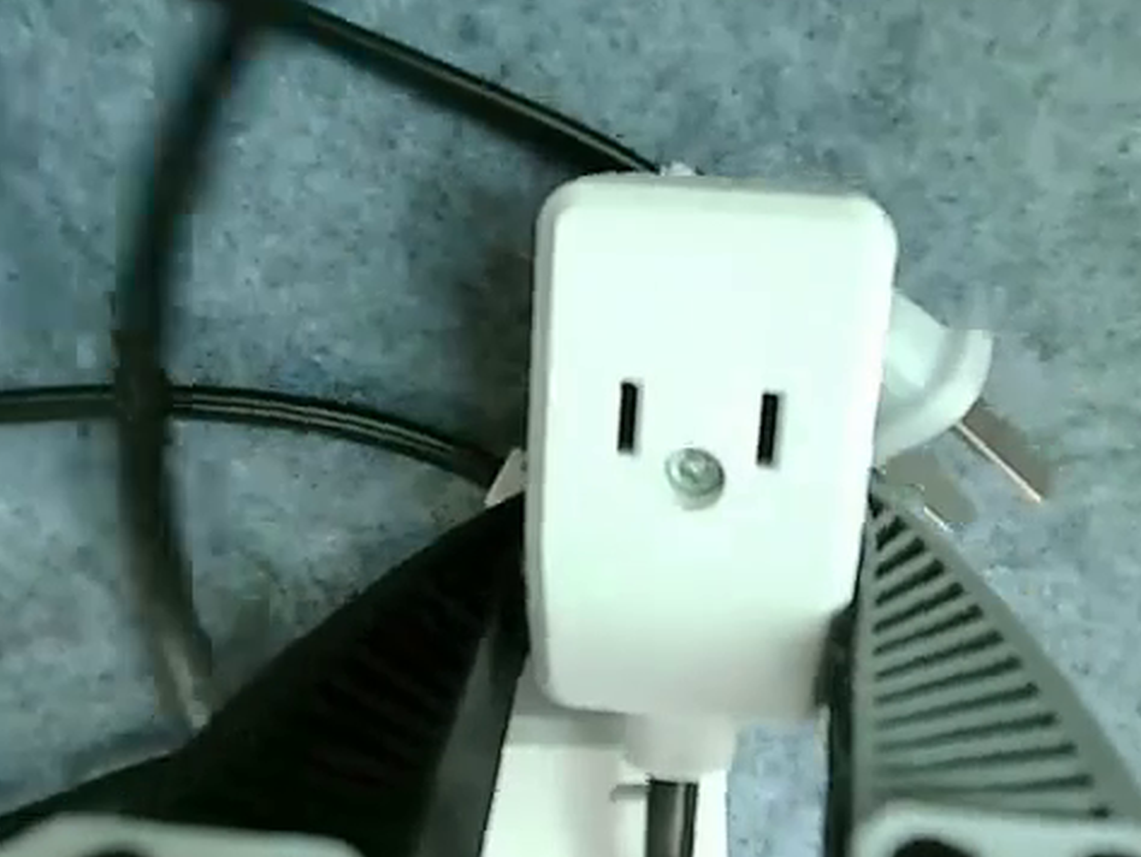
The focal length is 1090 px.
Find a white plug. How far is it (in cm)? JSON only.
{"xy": [708, 309], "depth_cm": 9.7}
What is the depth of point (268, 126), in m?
0.11
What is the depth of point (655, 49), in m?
0.11
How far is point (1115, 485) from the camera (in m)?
0.12
